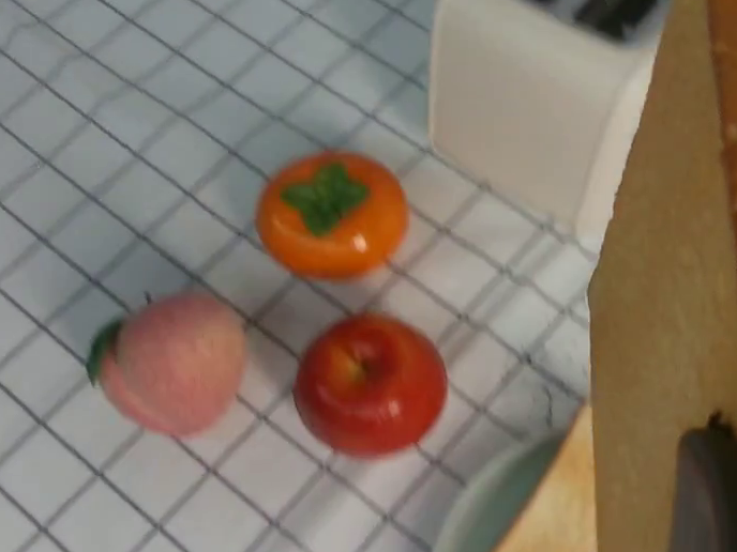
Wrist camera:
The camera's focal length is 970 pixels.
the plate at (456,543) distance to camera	50.4 cm.
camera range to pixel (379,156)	62.7 cm.
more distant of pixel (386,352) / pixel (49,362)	Pixel (49,362).
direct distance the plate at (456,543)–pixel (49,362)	26.4 cm.
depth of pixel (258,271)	59.9 cm.
